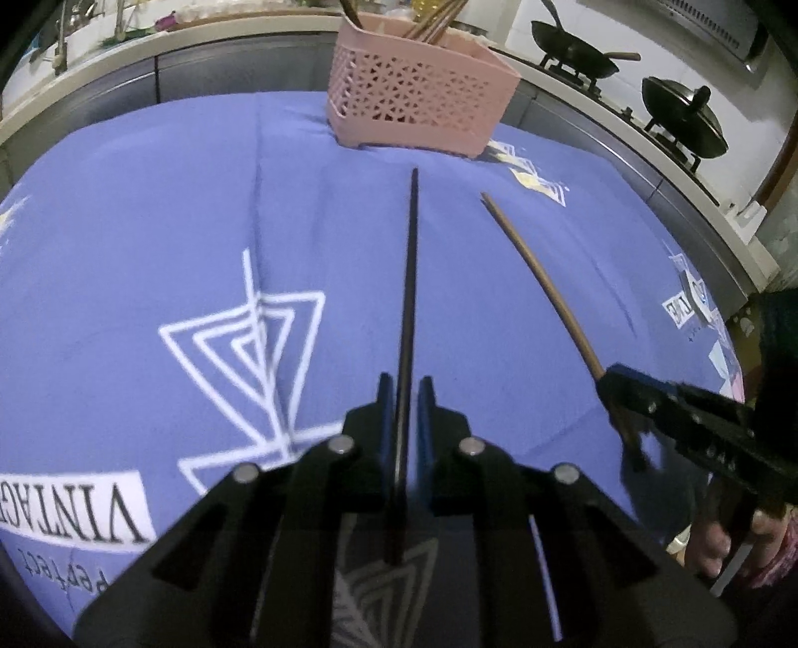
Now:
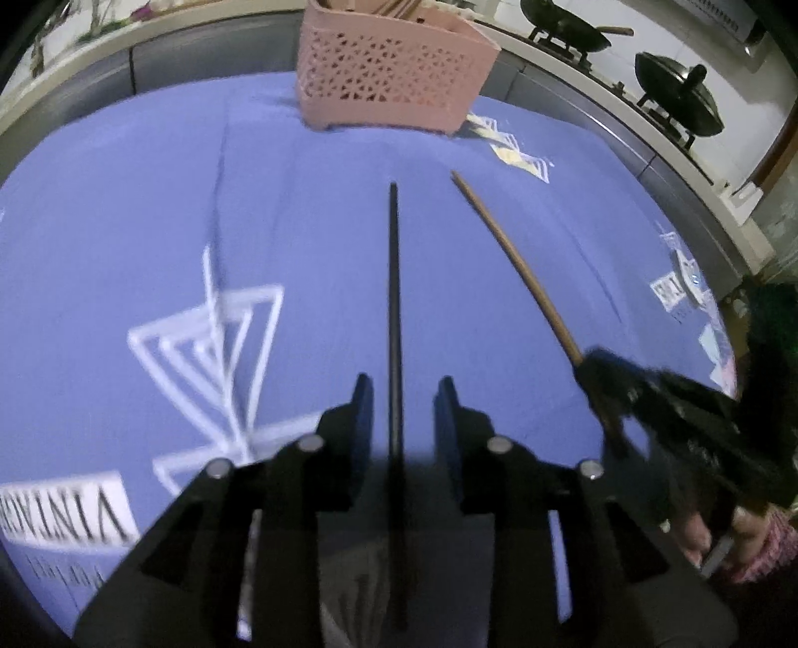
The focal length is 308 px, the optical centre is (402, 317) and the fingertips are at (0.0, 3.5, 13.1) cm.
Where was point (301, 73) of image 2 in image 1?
[334, 91]
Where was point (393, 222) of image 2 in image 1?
[412, 229]
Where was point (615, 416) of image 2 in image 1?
[634, 430]
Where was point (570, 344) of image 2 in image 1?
[593, 360]
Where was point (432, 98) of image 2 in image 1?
[458, 122]
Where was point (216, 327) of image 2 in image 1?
[257, 326]
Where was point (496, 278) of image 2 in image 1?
[523, 296]
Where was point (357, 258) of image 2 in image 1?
[394, 270]
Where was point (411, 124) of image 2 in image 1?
[437, 147]
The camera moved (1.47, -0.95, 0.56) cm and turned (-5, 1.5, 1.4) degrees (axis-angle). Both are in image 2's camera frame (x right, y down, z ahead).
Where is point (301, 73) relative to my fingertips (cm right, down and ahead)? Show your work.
Match in image 1: (334, 91)
Lens distortion: too large to triangulate
Estimated depth ≈ 18.2 cm
Right of the camera ≈ -8.2 cm
Down from the camera ≈ -20.0 cm
Offset = (right, down, depth) − fingertips = (-8.2, -20.0, 18.2) − (0.0, 3.5, 13.1) = (-8.2, -23.5, 5.1) cm
Between the fingers? no
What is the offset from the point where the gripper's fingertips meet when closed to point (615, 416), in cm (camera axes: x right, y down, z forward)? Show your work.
Match in image 1: (634, 430)
Lens distortion: too large to triangulate
Estimated depth ≈ 13.9 cm
Right of the camera ≈ 12.3 cm
Down from the camera ≈ 5.7 cm
Offset = (right, down, depth) − fingertips = (12.3, 5.7, 13.9) − (0.0, 3.5, 13.1) = (12.3, 2.2, 0.8) cm
Between the fingers? no
